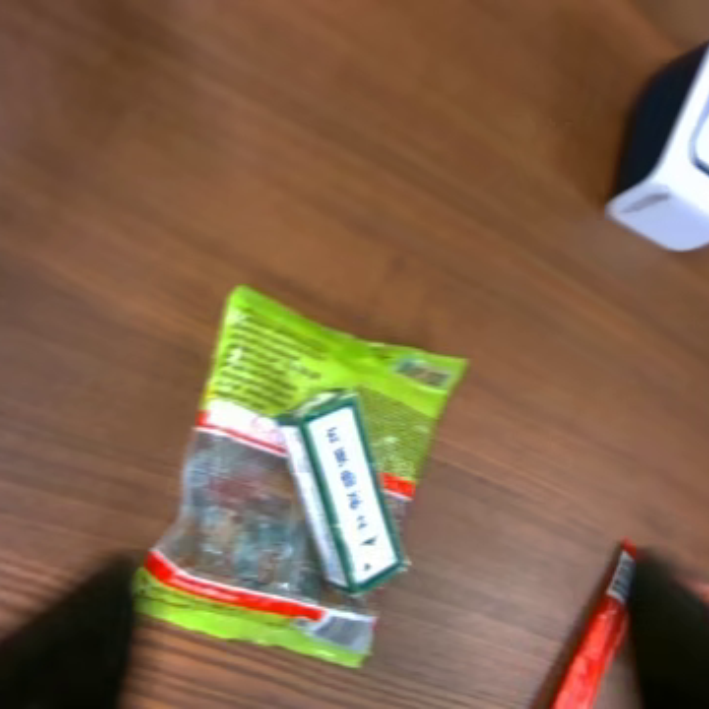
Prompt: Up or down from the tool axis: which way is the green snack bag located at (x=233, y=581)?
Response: It's down.

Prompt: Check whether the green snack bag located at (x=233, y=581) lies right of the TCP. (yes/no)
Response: No

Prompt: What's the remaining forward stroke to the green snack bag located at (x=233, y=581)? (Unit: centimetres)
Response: Looks like 14.7 cm.

